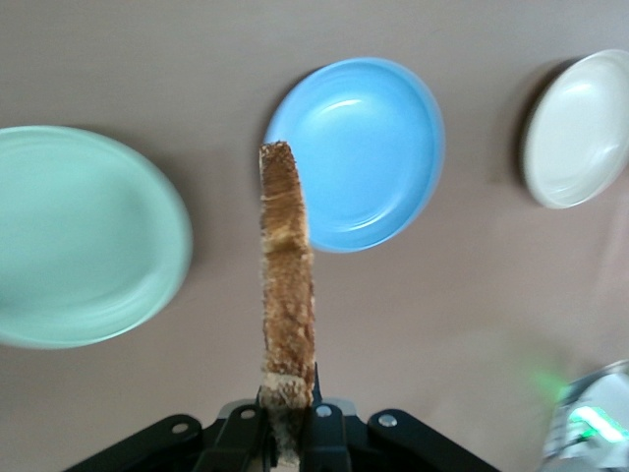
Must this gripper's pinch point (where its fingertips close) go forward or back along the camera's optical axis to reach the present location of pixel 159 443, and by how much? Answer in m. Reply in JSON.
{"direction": "back", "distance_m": 0.063}

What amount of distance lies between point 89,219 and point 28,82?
116 millimetres

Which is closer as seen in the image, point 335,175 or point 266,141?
point 266,141

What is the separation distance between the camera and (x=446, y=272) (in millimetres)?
537

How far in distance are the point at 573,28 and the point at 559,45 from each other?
2.5 cm

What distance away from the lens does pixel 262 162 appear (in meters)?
0.14

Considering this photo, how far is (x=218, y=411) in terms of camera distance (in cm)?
47.7

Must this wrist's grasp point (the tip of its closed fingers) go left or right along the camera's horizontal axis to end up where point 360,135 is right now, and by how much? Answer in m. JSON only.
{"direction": "right", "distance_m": 0.056}

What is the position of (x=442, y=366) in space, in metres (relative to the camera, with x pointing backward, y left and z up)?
(-0.609, -0.201, -0.202)

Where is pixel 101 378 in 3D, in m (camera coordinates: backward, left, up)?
(-0.404, 0.231, -0.147)

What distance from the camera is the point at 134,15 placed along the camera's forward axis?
0.30 m

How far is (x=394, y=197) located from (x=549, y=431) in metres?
0.73

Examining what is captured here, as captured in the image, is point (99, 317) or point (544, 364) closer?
point (99, 317)

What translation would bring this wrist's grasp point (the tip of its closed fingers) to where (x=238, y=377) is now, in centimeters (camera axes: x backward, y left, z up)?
(-30.6, 8.8, -10.7)

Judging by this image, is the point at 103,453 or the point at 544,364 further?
the point at 544,364

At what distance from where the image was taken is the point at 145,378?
42.3 centimetres

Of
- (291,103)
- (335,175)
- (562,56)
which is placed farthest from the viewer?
(562,56)

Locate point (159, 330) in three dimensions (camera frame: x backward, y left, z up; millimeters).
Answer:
(-409, 170, -98)

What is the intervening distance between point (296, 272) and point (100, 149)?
0.28 metres

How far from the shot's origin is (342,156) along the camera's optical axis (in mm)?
409

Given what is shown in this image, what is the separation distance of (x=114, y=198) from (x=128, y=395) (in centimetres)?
23.0

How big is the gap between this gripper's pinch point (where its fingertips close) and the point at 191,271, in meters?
0.27

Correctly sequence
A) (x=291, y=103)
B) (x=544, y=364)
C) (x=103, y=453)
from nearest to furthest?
(x=103, y=453) → (x=291, y=103) → (x=544, y=364)

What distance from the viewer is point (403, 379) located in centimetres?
58.5

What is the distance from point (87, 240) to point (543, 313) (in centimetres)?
69.2

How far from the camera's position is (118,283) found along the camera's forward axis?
14.48 inches

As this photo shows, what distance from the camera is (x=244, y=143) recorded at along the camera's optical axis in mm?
372
